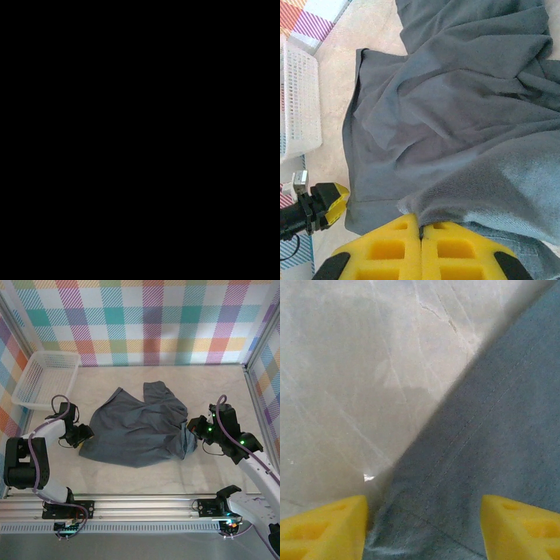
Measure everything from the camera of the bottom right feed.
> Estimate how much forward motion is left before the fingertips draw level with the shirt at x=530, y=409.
Around 1 in
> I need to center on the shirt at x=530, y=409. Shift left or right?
Right
